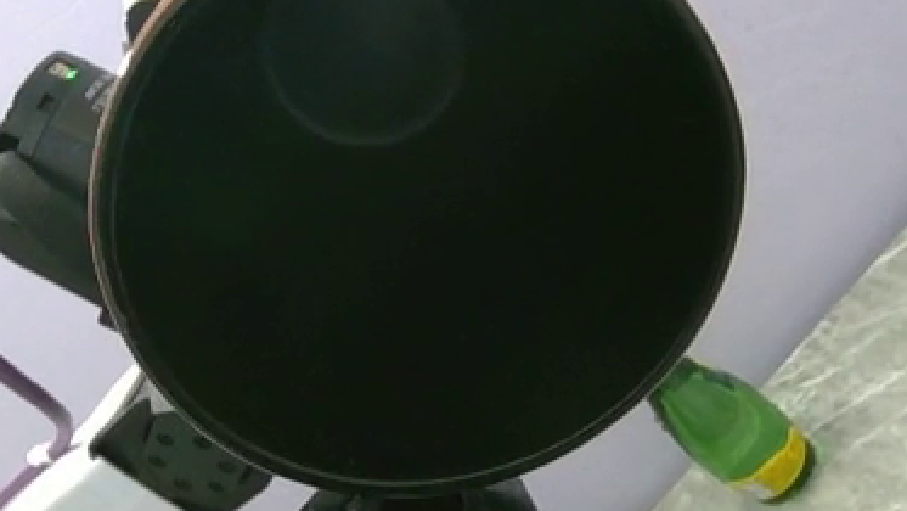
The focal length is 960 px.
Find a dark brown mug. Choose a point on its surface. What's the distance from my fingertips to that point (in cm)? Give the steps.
Where the fingertips would meet: at (429, 457), depth ≈ 14.9 cm
Dark brown mug: at (414, 215), depth ≈ 14.4 cm
Ahead = object depth - fingertip depth = 14.4 - 14.9 = -0.5 cm
Right of the fingertips ≈ -0.2 cm
Down from the fingertips ≈ -3.7 cm
Straight-line distance = √(ahead² + right² + down²) = √((-0.5)² + (-0.2)² + (-3.7)²) = 3.7 cm
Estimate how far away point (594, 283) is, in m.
0.125
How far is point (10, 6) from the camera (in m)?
0.664
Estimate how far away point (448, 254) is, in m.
0.140
